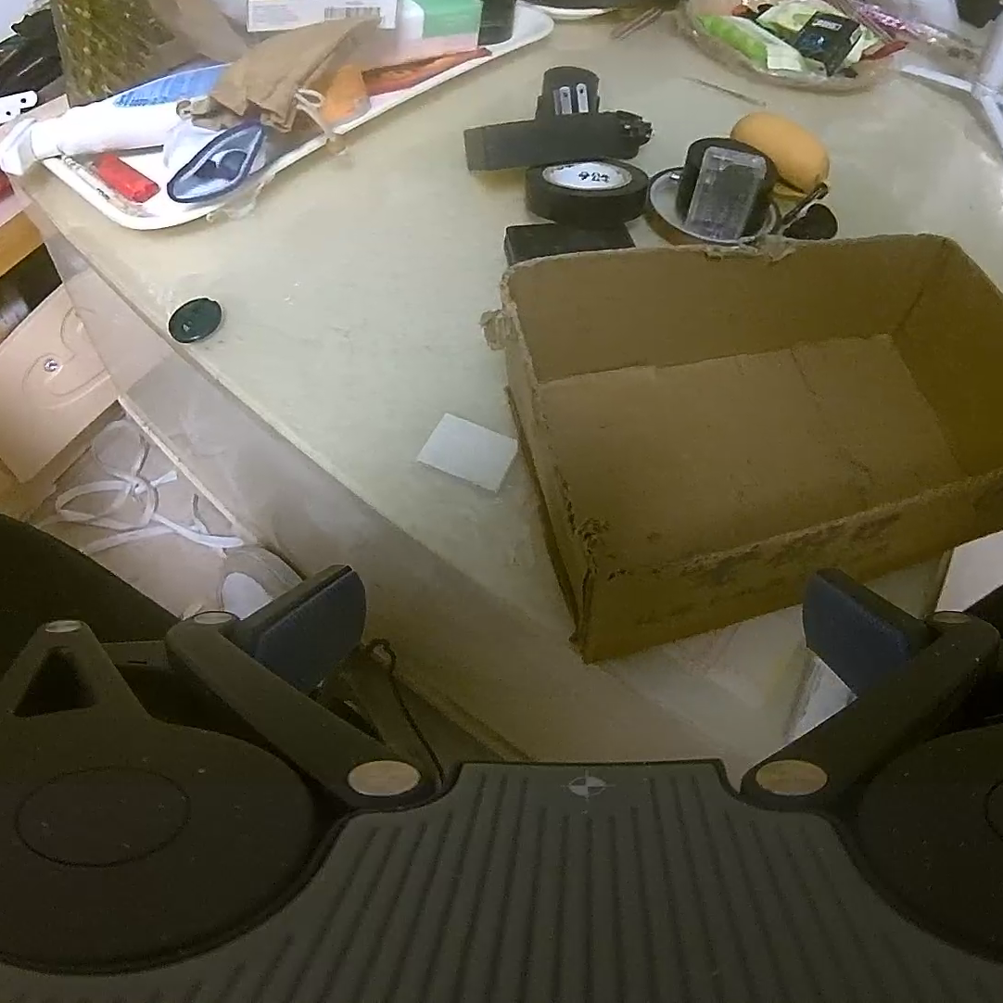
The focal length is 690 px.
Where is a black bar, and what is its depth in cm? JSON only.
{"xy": [537, 144], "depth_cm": 38.7}
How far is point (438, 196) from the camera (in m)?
0.405
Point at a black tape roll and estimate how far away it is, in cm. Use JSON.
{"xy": [588, 188], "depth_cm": 40.0}
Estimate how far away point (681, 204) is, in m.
0.405
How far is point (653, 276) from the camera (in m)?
0.281
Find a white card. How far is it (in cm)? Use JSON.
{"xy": [467, 452], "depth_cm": 29.6}
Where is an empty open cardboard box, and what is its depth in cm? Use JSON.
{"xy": [778, 438], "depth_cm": 31.0}
